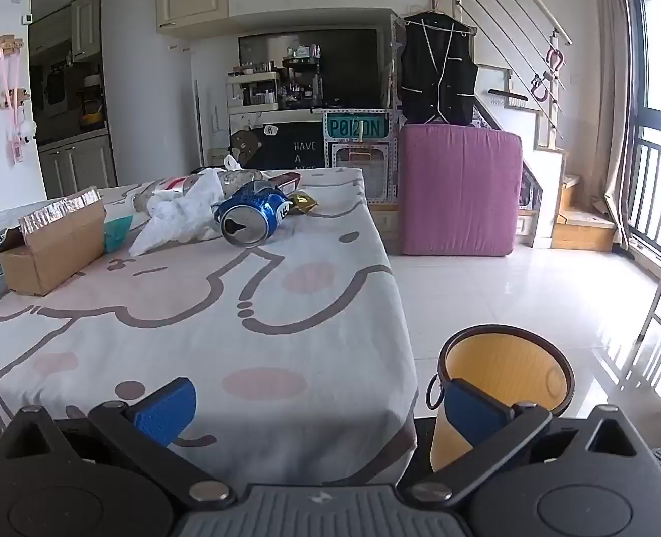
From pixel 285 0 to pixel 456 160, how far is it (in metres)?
1.340

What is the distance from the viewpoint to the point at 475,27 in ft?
5.710

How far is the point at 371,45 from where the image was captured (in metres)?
2.255

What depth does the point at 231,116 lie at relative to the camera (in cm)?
218.6

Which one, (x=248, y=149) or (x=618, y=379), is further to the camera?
(x=248, y=149)

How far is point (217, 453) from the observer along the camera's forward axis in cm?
19.2

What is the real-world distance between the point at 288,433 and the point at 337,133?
211.6 cm

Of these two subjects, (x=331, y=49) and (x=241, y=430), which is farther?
(x=331, y=49)

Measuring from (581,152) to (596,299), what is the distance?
55.29 inches

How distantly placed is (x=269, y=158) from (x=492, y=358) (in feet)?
6.409

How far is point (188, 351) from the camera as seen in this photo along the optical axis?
0.236 meters

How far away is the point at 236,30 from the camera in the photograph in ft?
7.004

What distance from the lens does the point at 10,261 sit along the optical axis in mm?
306

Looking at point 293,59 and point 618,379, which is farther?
point 293,59

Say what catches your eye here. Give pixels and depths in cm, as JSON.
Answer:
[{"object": "crushed blue can", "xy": [251, 220], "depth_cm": 38.7}, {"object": "table", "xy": [220, 329], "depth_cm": 25.9}]

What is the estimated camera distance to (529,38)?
5.764 ft

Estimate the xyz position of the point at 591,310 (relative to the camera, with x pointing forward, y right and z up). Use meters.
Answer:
(1.610, 1.359, -0.193)

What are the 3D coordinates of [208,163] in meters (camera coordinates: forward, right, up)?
(2.633, -0.902, 0.791)
